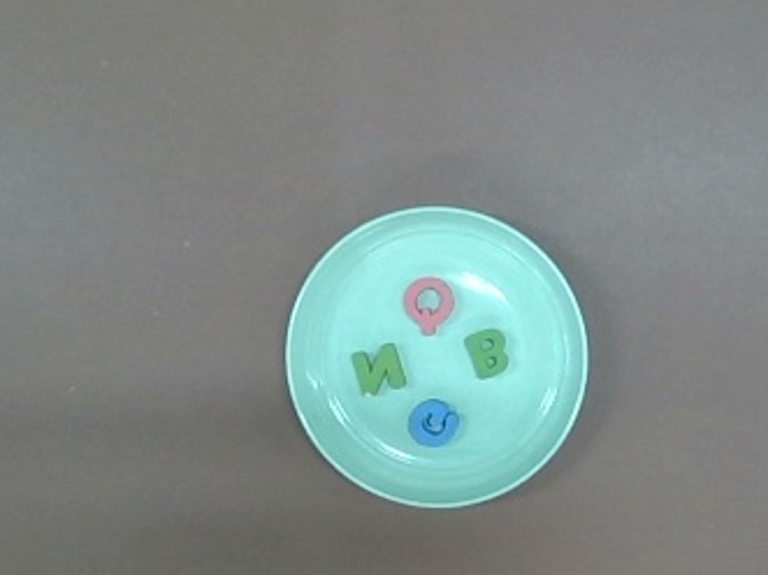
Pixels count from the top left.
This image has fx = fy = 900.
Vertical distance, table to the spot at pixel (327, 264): 0.9 inches.
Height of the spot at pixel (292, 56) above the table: 0.0 inches.
